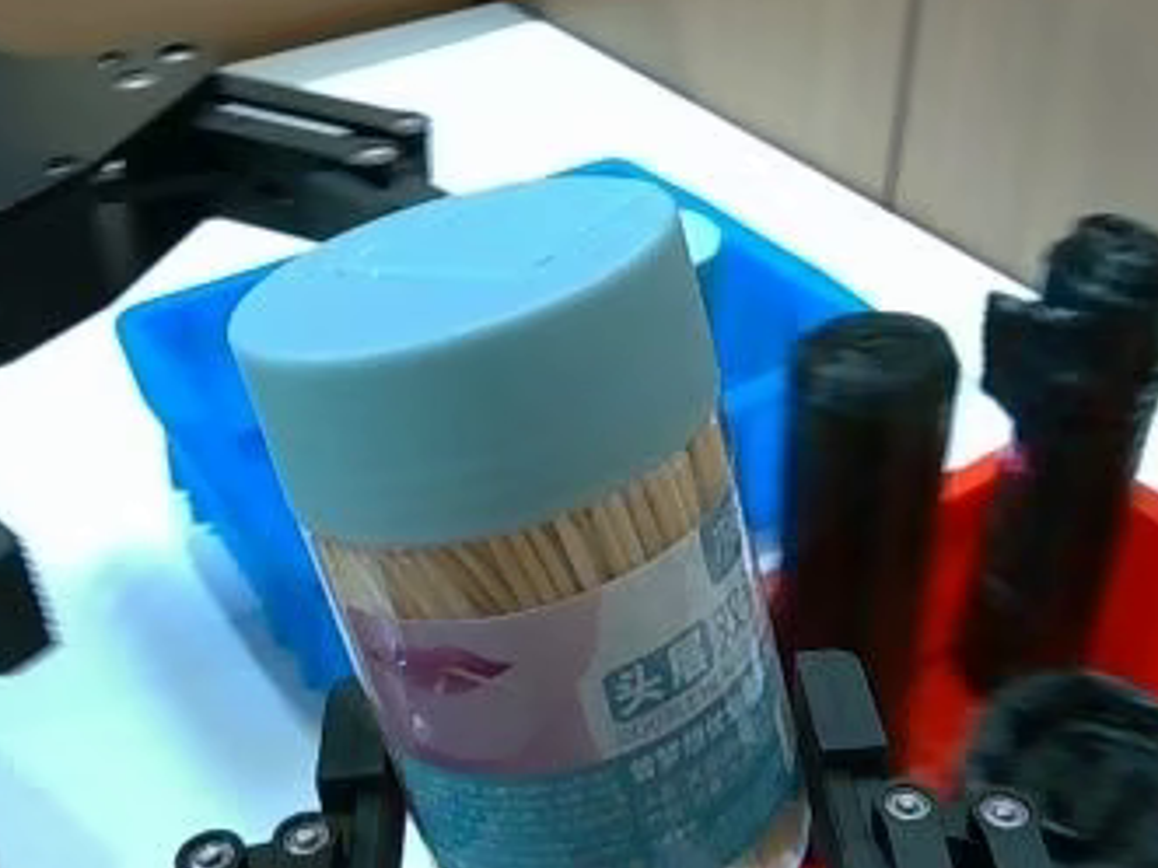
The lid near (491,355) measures 4.2 cm across.
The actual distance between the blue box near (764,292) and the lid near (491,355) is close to 43.4 cm.
